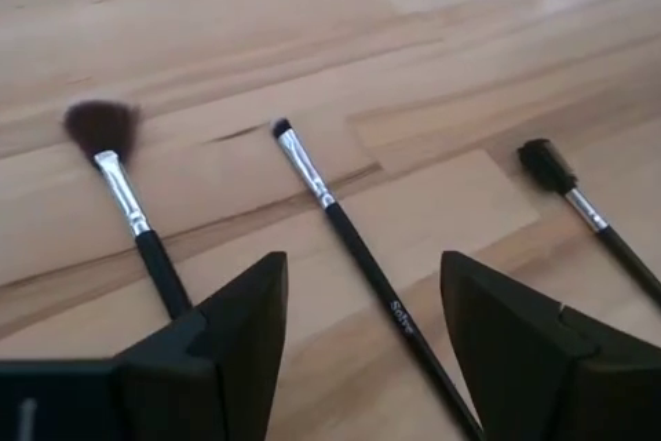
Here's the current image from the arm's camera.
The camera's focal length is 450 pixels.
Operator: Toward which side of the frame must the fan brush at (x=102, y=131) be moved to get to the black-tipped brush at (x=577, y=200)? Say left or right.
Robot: Right
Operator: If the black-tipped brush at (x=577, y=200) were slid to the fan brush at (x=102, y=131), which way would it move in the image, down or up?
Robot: Up
